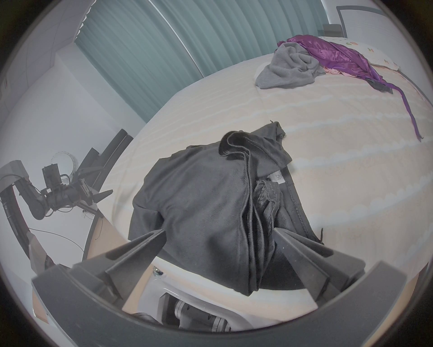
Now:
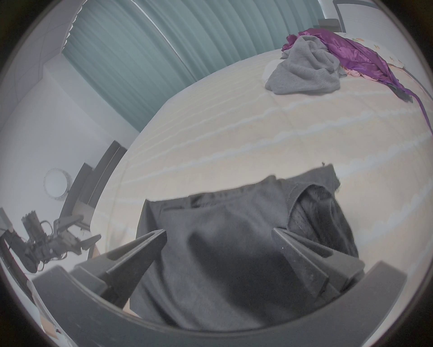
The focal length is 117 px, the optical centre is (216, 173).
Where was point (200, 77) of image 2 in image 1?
[207, 73]
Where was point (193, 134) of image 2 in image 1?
[197, 117]
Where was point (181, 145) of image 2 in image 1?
[187, 124]
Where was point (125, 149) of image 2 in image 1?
[132, 137]
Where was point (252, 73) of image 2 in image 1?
[250, 73]
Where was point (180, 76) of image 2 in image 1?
[189, 71]
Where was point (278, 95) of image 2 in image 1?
[262, 89]
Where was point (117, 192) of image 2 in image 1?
[128, 165]
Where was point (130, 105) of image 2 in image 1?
[139, 96]
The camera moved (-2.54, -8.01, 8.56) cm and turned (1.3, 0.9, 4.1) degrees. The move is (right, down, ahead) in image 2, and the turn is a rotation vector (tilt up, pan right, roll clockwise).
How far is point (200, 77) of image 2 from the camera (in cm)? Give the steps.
Match in image 1: (207, 73)
Lens distortion: too large to triangulate
Depth by eye ~ 116.9 cm
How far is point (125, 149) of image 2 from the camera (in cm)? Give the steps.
Match in image 1: (132, 137)
Lens distortion: too large to triangulate
Depth by eye ~ 184.5 cm
